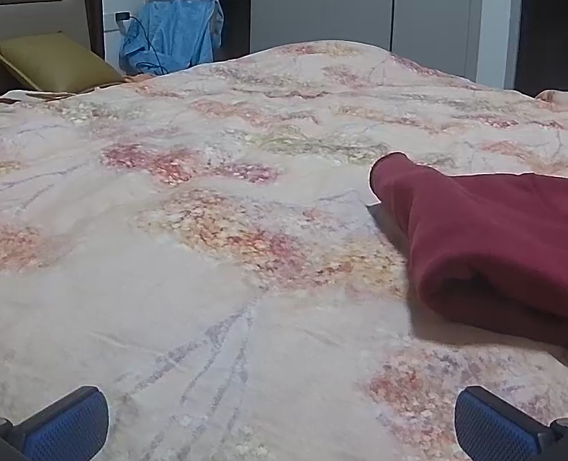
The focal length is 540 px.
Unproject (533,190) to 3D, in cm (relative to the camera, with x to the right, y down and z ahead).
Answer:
(24.7, -4.3, 49.7)

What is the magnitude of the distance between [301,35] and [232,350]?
292.1cm

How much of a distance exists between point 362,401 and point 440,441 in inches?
1.79

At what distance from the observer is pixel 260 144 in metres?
0.74

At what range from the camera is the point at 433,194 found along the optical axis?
403mm

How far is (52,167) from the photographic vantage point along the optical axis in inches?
24.24

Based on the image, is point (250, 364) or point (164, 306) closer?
point (250, 364)

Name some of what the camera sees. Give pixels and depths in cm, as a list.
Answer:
- floral quilt [130,269]: 37.5 cm
- olive pillow [52,60]: 163.5 cm
- dark red garment [526,255]: 31.8 cm

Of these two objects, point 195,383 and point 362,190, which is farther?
point 362,190

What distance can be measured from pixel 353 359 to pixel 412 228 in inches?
5.14

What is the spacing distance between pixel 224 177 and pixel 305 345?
321 millimetres

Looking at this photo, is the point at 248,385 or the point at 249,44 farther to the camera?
the point at 249,44

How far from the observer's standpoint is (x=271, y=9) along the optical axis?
2.97 meters

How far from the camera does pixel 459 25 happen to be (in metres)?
2.69

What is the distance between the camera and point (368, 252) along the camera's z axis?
42.9 centimetres

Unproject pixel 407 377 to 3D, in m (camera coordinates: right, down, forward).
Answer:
(0.067, 0.079, 0.280)

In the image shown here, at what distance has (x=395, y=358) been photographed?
297 mm

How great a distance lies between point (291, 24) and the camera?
9.703 feet
